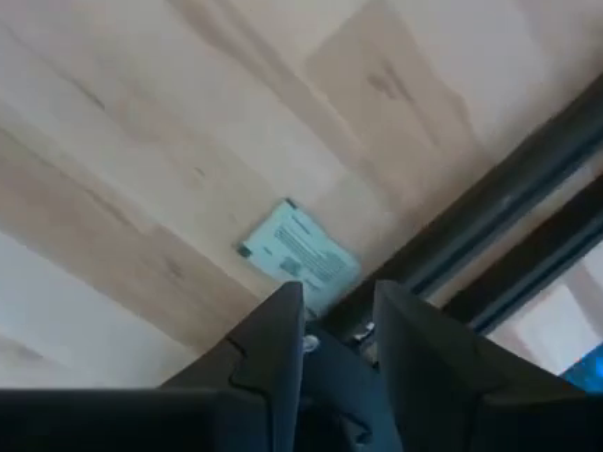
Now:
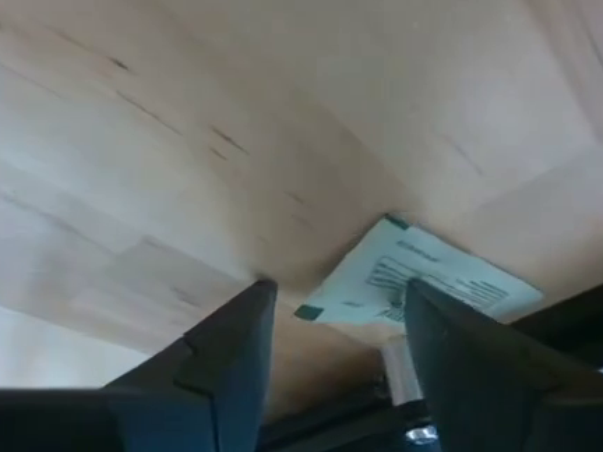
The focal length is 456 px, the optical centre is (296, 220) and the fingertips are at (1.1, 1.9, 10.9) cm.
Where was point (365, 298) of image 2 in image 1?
[275, 248]
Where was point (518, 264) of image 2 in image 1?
[344, 239]
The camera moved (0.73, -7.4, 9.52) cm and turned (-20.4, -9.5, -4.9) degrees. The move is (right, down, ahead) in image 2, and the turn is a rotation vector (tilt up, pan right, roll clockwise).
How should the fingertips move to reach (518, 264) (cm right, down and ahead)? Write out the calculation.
In image 1: (344, 239)
Lens distortion: small
Without the rotation = (344, 239) rotated by (20.4, 9.5, 4.9) degrees = (433, 77)
Disparity in y = 77 - 264 = -187 px
Pixels from centre = 77 - 220 = -143 px
Depth = (focal length * move down - pixels from centre * move ahead) / disparity = (456 * (-7.4) - (-143) * 9.52) / (-187) = (-3374.4 - (-1361.36)) / (-187) = -2013.04 / (-187) = 10.8 cm
Right of the camera = (x - centre x) * depth / focal length = (518 - 296) * 10.8 / 456 = 5.3 cm
Down from the camera = (y - centre y) * depth / focal length = (264 - 220) * 10.8 / 456 = 1.0 cm
Offset = (right, down, depth) - fingertips = (5.3, 1.0, 10.8) - (1.1, 1.9, 10.9) = (4.2, -0.9, -0.1) cm
If I closed now, would that point be between the fingertips? maybe
